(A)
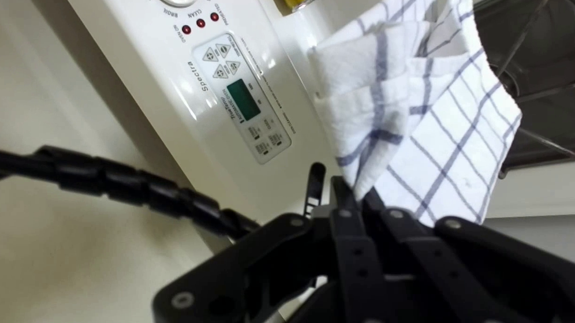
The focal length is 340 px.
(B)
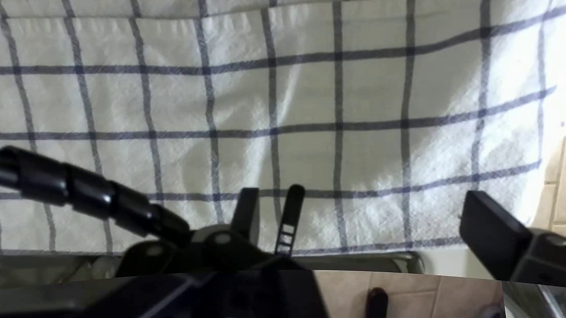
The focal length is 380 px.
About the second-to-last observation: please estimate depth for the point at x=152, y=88 353 millimeters
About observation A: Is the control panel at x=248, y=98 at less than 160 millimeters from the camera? no
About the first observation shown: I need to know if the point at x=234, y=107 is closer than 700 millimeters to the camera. yes
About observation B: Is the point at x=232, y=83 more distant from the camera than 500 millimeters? no
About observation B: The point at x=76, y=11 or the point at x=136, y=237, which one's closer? the point at x=76, y=11
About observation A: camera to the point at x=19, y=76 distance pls 413 millimeters
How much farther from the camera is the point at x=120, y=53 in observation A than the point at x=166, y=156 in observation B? 123 millimeters
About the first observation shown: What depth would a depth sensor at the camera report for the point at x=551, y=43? 372 millimeters
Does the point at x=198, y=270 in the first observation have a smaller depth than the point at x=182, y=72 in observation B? yes
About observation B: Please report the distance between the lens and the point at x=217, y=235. 114 millimeters
